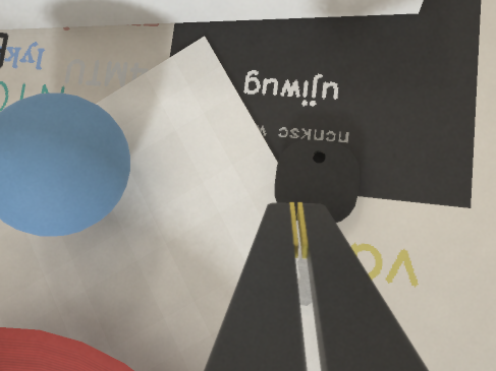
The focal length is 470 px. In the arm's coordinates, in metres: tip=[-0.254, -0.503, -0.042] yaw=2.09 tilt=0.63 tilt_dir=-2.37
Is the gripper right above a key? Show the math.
Key: pixel (317, 186)
Where the gripper would land if it went straight down: (303, 209)
Offset right in the picture ≈ 0.004 m
Offset up in the picture ≈ 0.007 m
Picture right, in the arm's axes = (cos(yaw), sin(yaw)) = (cos(2.09), sin(2.09)) = (-0.496, 0.868)
Picture up, in the arm's axes = (-sin(yaw), cos(yaw)) = (-0.868, -0.496)
Move = offset right × picture right + offset up × picture up = 0.004 × (-0.496, 0.868) + 0.007 × (-0.868, -0.496) = (-0.008, 0.000) m
Target = tip + move = (-0.254, -0.503) + (-0.008, 0.000) = (-0.262, -0.503) m
Length of the move = √((-0.008)² + 0.000²) = 0.008 m
Lined up (within 0.02 m)? 0.008 < 0.02, so yes
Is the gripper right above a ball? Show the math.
Ball: pixel (52, 165)
Where the gripper would land if it went straight down: (303, 209)
Offset right in the picture ≈ -0.061 m
Offset up in the picture ≈ 0.010 m
Picture right, in the arm's axes = (cos(yaw), sin(yaw)) = (cos(2.09), sin(2.09)) = (-0.496, 0.868)
Picture up, in the arm's axes = (-sin(yaw), cos(yaw)) = (-0.868, -0.496)
Move = offset right × picture right + offset up × picture up = -0.061 × (-0.496, 0.868) + 0.010 × (-0.868, -0.496) = (0.022, -0.058) m
Target = tip + move = (-0.254, -0.503) + (0.022, -0.058) = (-0.232, -0.561) m
Length of the move = √(0.022² + (-0.058)²) = 0.062 m
Lined up (within 0.02 m)? 0.062 ≥ 0.02, so no
